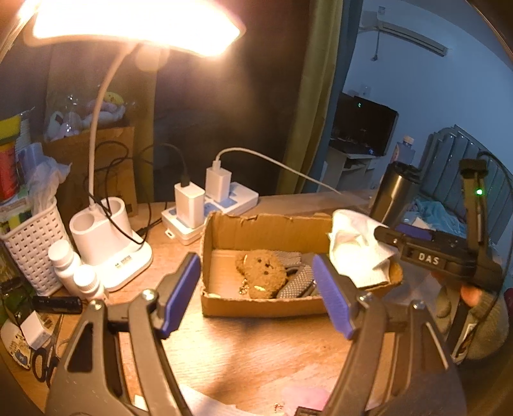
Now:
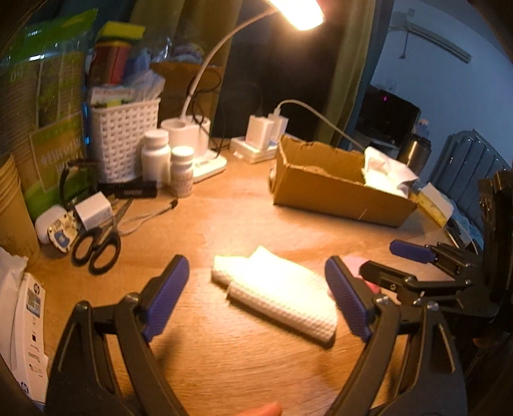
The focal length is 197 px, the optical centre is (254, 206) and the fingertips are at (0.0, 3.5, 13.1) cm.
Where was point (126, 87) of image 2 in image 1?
[20, 197]
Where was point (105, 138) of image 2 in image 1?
[18, 260]
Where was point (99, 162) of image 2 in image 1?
[25, 278]
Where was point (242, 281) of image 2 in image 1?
out of view
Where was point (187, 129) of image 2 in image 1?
[95, 227]
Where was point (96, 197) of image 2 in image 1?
[32, 318]
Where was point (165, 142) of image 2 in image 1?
[69, 260]
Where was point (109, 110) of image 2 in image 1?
[10, 234]
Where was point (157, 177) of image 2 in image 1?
[77, 293]
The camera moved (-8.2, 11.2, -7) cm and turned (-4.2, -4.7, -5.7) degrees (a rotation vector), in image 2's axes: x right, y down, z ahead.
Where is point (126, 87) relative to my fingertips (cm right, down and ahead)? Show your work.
Match in image 1: (20, 197)
Lens distortion: too large to triangulate
Depth: about 18.3 cm
Right of the camera: about -17.1 cm
Down from the camera: about -15.8 cm
From the fingertips = (right, down, depth) - fingertips = (-17.1, -15.8, 18.3) - (0.0, 3.5, 13.1) = (-17.1, -19.3, 5.2) cm
Between the fingers? no
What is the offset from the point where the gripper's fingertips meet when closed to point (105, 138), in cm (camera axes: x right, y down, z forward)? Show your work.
Match in image 1: (18, 260)
Lens distortion: too large to triangulate
Depth: about 17.9 cm
Right of the camera: about -18.5 cm
Down from the camera: about -8.5 cm
From the fingertips = (right, down, depth) - fingertips = (-18.5, -8.5, 17.9) - (0.0, 3.5, 13.1) = (-18.5, -12.0, 4.8) cm
Between the fingers? no
